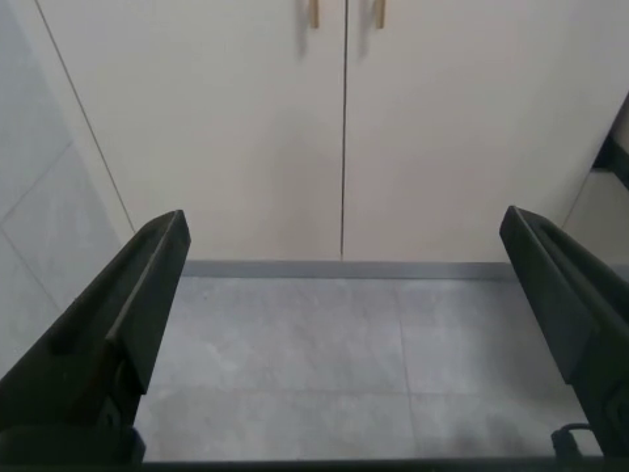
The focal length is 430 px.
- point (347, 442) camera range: 0.754 m.
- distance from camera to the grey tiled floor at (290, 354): 0.887 m.
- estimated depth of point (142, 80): 0.630 m.
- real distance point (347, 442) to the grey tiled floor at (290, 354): 0.211 m.
